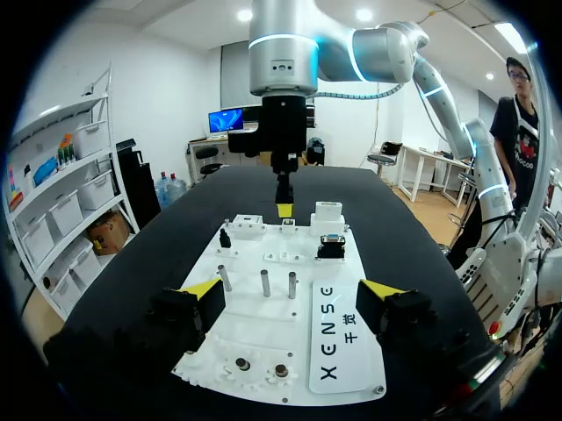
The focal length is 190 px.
When the spot at pixel <166, 200> and the spot at pixel <210, 122> are compared by distance to the camera, the closer is the spot at pixel <166, 200>.
From where the picture was taken, the spot at pixel <168, 178> is about 1.81 m away.
The segment joining the spot at pixel <166, 200> and the spot at pixel <336, 338> has a length of 2.14 m.
With the spot at pixel <336, 338> set to zero depth, the spot at pixel <185, 117> sits at 2.06 m.
